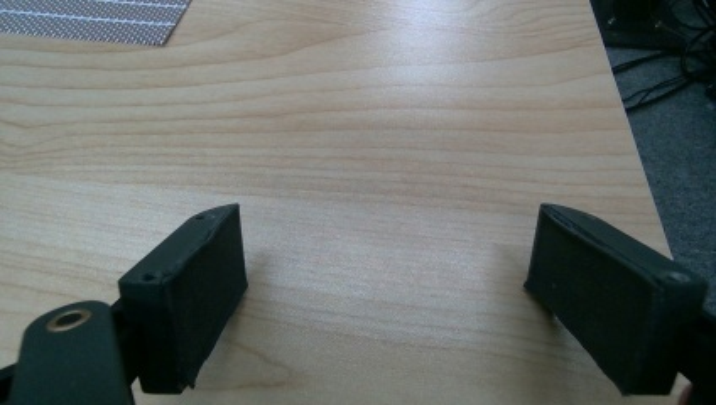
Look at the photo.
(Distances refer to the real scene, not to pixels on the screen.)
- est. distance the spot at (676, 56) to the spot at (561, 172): 150.1 centimetres.
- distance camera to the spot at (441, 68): 14.1 centimetres.
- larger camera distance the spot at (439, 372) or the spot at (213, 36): The spot at (213, 36).
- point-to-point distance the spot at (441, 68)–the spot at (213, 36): 9.4 centimetres.
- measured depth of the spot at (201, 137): 12.6 centimetres.
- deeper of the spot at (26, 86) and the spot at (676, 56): The spot at (676, 56).
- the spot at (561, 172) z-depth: 11.9 centimetres.
